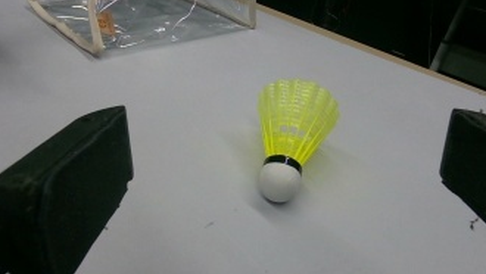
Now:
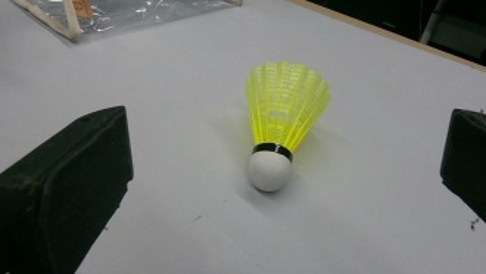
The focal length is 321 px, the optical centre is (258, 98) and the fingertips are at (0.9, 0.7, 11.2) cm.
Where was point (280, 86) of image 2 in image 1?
[292, 101]
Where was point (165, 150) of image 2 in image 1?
[179, 161]
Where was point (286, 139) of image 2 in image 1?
[296, 152]
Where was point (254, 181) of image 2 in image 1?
[264, 192]
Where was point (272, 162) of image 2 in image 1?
[282, 174]
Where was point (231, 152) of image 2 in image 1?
[243, 164]
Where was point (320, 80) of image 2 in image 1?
[330, 97]
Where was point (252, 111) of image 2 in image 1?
[264, 125]
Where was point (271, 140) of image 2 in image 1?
[282, 152]
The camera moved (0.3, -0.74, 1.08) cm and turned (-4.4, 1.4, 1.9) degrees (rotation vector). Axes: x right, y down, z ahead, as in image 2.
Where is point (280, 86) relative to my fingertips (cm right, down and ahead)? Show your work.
Match in image 1: (292, 101)
Lens distortion: small, but the shift is too small to rely on once the turn is undone
Estimated depth ~ 21.7 cm
Right of the camera = (x - centre x) * depth / focal length = (280 - 258) * 21.7 / 321 = 1.5 cm
Down from the camera = (y - centre y) * depth / focal length = (86 - 98) * 21.7 / 321 = -0.8 cm
Offset = (right, down, depth) - fingertips = (1.5, -0.8, 21.7) - (0.9, 0.7, 11.2) = (0.6, -1.5, 10.5) cm
Would the fingertips close on that exact spot? no
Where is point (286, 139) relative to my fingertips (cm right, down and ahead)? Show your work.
Match in image 1: (296, 152)
Lens distortion: small
Corrected for the turn = (296, 152) rotated by (4.4, -1.4, -1.9) degrees = (289, 126)
Shift in y = 126 - 139 = -13 px
Pixels from centre = 126 - 98 = 28 px
Depth = (focal length * move down - pixels from centre * move ahead) / shift = (321 * (-0.74) - 28 * 1.08) / (-13) = (-237.54 - 30.24) / (-13) = -267.78 / (-13) = 20.6 cm
Right of the camera = (x - centre x) * depth / focal length = (286 - 258) * 20.6 / 321 = 1.8 cm
Down from the camera = (y - centre y) * depth / focal length = (139 - 98) * 20.6 / 321 = 2.6 cm
Offset = (right, down, depth) - fingertips = (1.8, 2.6, 20.6) - (0.9, 0.7, 11.2) = (0.9, 1.9, 9.4) cm
Would the fingertips close on that exact spot? no
